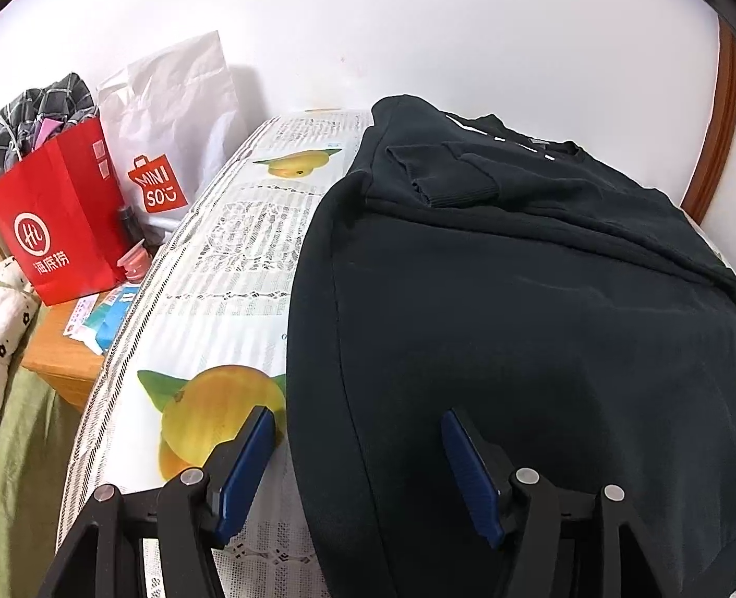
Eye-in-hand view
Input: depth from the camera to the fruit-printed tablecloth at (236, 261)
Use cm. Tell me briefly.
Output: Maybe 18.1 cm.
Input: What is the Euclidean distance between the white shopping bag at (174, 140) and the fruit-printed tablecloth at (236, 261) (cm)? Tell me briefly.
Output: I get 31.8 cm.
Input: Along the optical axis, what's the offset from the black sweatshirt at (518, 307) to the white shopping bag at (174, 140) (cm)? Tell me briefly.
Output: The white shopping bag at (174, 140) is 19.0 cm farther back.
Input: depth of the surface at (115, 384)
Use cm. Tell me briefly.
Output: I'd say 11.7 cm.
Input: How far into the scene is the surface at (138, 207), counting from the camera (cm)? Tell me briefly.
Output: It's roughly 40.7 cm from the lens.
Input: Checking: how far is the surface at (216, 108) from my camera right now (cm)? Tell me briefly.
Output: About 37.0 cm.
